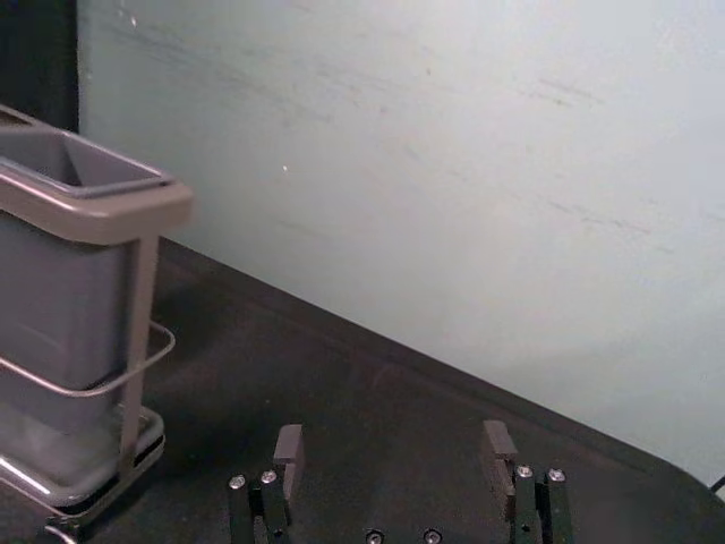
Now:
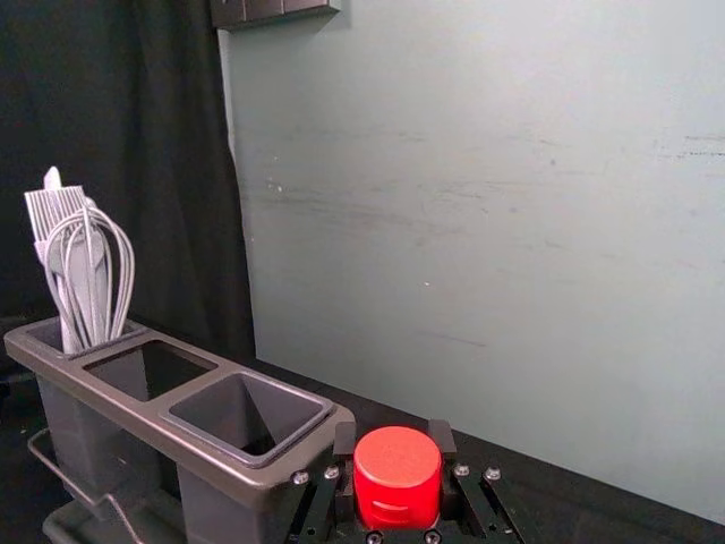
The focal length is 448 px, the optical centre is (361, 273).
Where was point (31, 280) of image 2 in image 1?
out of view
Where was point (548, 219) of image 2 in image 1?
[412, 127]
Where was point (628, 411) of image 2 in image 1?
[436, 313]
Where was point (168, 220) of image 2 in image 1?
out of view
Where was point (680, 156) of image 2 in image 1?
[530, 95]
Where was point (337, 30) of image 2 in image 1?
out of view
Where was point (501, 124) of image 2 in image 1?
[391, 17]
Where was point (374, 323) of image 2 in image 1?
[222, 200]
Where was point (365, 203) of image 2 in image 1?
[234, 66]
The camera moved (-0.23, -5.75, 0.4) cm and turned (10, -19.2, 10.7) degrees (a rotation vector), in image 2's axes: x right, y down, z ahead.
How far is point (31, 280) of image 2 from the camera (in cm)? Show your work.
In image 1: out of view, so can't triangulate
Depth ≈ 76.0 cm
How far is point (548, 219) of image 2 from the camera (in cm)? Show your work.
In image 1: (412, 127)
Lens distortion: small
With the camera's turn undone = (412, 127) rotated by (-10, 19.2, -10.7) degrees = (546, 179)
Shift in y = 179 − 219 = -40 px
Pixels from centre = 179 − 273 = -94 px
Depth = (focal length × move down − pixels from centre × move ahead) ÷ shift = (448 × (-5.75) − (-94) × 0.4) ÷ (-40) = (-2576 − (-37.6)) ÷ (-40) = -2538.4 ÷ (-40) = 63.5 cm
